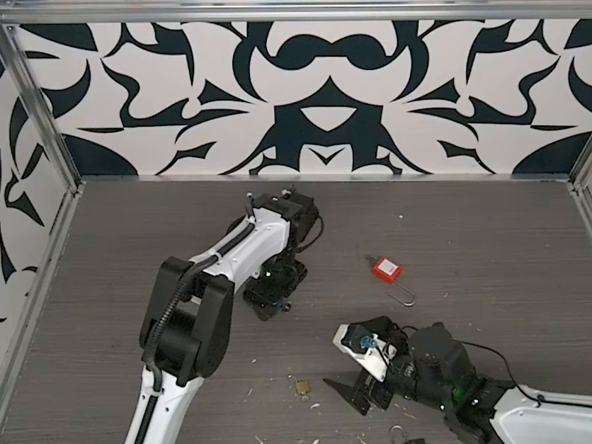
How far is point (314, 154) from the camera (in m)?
1.247
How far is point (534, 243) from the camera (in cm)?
113.4
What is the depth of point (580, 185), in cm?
128.9
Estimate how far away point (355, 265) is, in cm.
109.7
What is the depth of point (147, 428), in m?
0.639
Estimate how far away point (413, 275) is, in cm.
107.6
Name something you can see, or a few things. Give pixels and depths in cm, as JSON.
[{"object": "red padlock", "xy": [385, 268], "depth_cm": 106.4}]
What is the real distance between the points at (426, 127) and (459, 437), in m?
0.728
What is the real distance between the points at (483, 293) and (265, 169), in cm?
56.1
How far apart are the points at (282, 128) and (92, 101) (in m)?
0.400
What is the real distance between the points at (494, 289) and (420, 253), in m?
0.160
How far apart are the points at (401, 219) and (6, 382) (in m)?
0.842
